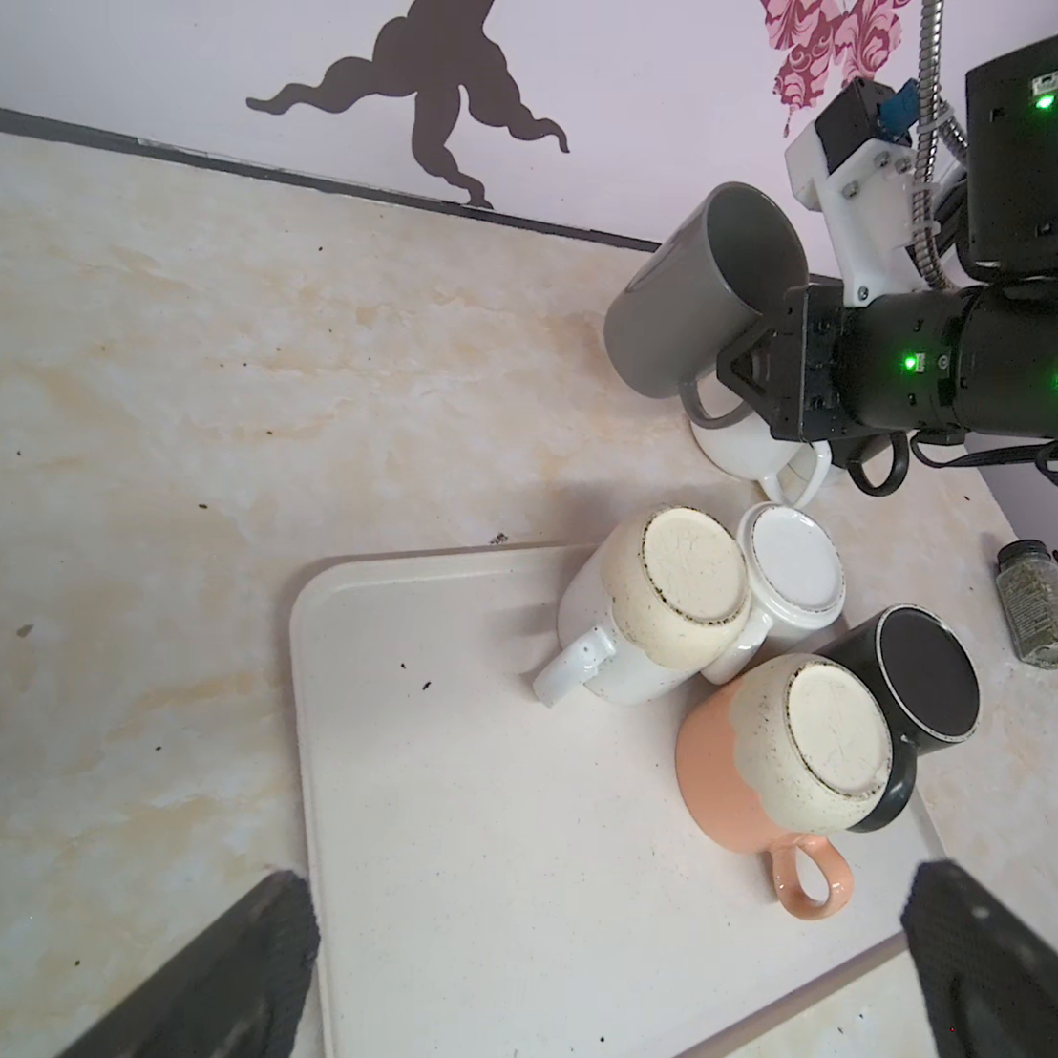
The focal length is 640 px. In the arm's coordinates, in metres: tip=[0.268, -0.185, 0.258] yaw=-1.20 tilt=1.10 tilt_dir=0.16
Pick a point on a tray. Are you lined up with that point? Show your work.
Tray: at (550, 941)
Going straight down, the gripper lands at: (383, 981)
Gap right in the image ≈ 0.077 m
Gap up in the image ≈ 0.016 m
Image right, in the arm's axes = (cos(yaw), sin(yaw)) = (cos(-1.20), sin(-1.20)) = (0.362, -0.932)
Image up, in the arm's axes = (-sin(yaw), cos(yaw)) = (0.932, 0.362)
Move = gap right · image right + gap up · image up = 0.077 · (0.362, -0.932) + 0.016 · (0.932, 0.362) = (0.043, -0.066) m
Goal = tip + move = (0.268, -0.185) + (0.043, -0.066) = (0.311, -0.251) m
Distance to move = √(0.043² + (-0.066)²) = 0.079 m
Lined up (within 0.02 m)? 0.079 ≥ 0.02, so no
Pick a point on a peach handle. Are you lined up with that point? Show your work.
Peach handle: at (823, 853)
Going straight down, the gripper lands at: (383, 981)
Gap right in the image ≈ 0.212 m
Gap up in the image ≈ 0.054 m
Image right, in the arm's axes = (cos(yaw), sin(yaw)) = (cos(-1.20), sin(-1.20)) = (0.362, -0.932)
Image up, in the arm's axes = (-sin(yaw), cos(yaw)) = (0.932, 0.362)
Move = gap right · image right + gap up · image up = 0.212 · (0.362, -0.932) + 0.054 · (0.932, 0.362) = (0.127, -0.178) m
Goal = tip + move = (0.268, -0.185) + (0.127, -0.178) = (0.395, -0.363) m
Distance to move = √(0.127² + (-0.178)²) = 0.219 m
Lined up (within 0.02 m)? 0.219 ≥ 0.02, so no
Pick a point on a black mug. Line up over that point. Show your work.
Black mug: at (913, 662)
Going straight down, the gripper lands at: (383, 981)
Gap right in the image ≈ 0.260 m
Gap up in the image ≈ 0.146 m
Image right, in the arm's axes = (cos(yaw), sin(yaw)) = (cos(-1.20), sin(-1.20)) = (0.362, -0.932)
Image up, in the arm's axes = (-sin(yaw), cos(yaw)) = (0.932, 0.362)
Move = gap right · image right + gap up · image up = 0.260 · (0.362, -0.932) + 0.146 · (0.932, 0.362) = (0.230, -0.189) m
Goal = tip + move = (0.268, -0.185) + (0.230, -0.189) = (0.498, -0.374) m
Distance to move = √(0.230² + (-0.189)²) = 0.298 m
Lined up already (within 0.02 m)? 0.298 ≥ 0.02, so no
